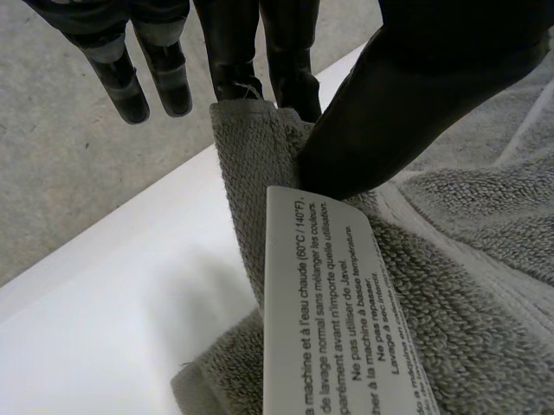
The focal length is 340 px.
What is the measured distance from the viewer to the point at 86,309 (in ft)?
0.941

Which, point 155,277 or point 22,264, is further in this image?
point 22,264

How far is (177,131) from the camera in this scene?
0.560 m

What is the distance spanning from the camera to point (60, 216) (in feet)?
1.600

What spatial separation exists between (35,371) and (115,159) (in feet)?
1.112

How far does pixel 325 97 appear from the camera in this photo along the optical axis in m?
0.529

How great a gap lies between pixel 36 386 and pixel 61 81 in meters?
0.395

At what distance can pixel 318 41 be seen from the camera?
2.238 feet

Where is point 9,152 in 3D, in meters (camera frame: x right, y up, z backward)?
(-0.353, 0.076, -0.442)

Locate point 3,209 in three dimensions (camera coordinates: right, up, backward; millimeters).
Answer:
(-367, 1, -450)

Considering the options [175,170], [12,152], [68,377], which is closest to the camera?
[68,377]

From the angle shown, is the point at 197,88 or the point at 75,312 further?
the point at 197,88

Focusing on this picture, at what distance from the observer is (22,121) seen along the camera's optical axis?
44.3cm

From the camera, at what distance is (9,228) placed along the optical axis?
0.458 metres

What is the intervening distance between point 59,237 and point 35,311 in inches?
7.67

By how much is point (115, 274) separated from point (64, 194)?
9.53 inches

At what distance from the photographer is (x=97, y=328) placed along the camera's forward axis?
258 mm
